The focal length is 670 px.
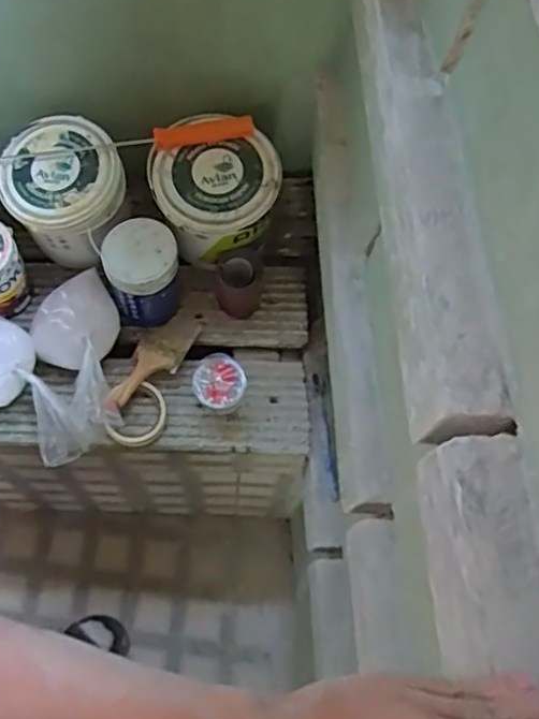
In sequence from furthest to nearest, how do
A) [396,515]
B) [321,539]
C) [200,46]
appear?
1. [321,539]
2. [200,46]
3. [396,515]

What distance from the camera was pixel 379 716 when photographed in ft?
1.26

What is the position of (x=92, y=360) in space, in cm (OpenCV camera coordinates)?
(-25.7, -0.2, 94.7)

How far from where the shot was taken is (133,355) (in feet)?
3.42

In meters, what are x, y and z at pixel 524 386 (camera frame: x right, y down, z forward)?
(0.155, 0.013, 0.465)

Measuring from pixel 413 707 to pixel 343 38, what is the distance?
0.77 m

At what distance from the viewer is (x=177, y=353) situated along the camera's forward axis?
1023 mm

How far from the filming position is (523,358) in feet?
1.53

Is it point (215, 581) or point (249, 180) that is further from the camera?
point (215, 581)

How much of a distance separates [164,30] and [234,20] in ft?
0.35

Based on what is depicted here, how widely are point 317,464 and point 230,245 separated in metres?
0.34

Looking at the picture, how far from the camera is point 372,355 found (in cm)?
78.3

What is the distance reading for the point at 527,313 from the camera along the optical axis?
0.46 metres

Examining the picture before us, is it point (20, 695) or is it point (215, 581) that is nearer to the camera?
point (20, 695)

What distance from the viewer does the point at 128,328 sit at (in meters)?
1.06

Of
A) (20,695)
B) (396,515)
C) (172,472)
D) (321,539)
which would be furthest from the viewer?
(172,472)

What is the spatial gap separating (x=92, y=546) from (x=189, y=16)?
1.08m

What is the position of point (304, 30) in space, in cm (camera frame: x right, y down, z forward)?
(4.5, -44.0, 86.6)

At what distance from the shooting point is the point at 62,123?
934 mm

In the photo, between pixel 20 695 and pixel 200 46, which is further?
pixel 200 46

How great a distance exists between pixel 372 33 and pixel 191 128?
367mm

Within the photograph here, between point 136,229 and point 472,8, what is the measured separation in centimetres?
55.9

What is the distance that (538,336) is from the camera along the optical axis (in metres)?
0.45
